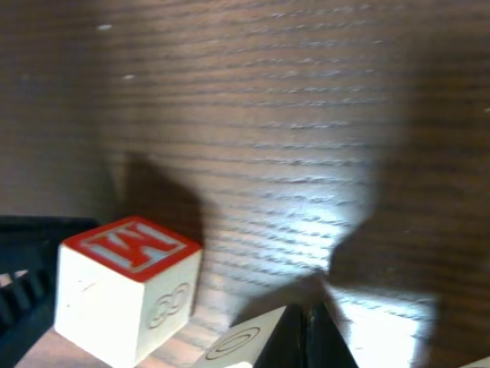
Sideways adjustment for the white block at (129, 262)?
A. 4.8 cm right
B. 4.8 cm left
B
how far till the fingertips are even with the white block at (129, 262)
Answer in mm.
14 mm
